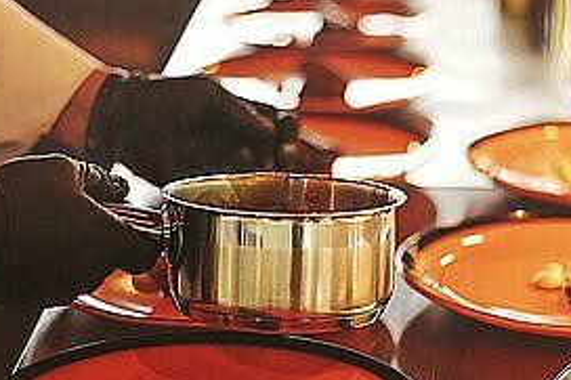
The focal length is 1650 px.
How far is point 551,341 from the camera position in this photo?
1309 millimetres

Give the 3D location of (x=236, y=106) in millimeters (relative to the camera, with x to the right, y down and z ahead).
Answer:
(-50, -85, 1676)

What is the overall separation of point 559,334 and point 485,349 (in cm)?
6

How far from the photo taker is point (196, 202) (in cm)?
123

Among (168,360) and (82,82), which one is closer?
(168,360)

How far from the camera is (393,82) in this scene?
7.60 ft

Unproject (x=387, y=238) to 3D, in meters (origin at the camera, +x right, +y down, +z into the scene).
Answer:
(0.07, 0.03, 1.16)

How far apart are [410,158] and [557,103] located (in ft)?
1.48

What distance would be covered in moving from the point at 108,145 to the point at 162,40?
12.6 feet

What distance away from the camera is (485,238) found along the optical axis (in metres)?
1.52

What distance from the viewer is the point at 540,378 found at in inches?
48.2

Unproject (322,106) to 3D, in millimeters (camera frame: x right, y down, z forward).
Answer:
(48, -108, 2130)

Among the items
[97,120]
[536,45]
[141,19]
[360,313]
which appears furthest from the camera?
[141,19]

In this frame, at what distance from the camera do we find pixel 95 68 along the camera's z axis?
1.89 meters

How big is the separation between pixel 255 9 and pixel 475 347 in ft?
5.44

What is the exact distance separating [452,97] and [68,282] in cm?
114

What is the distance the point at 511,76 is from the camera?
2435 mm

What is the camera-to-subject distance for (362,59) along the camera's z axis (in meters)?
2.43

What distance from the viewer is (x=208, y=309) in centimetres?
113

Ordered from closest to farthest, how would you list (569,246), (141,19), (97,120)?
1. (569,246)
2. (97,120)
3. (141,19)

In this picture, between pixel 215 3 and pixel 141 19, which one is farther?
pixel 141 19

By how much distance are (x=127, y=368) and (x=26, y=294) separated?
0.10 m

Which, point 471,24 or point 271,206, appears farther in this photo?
point 471,24
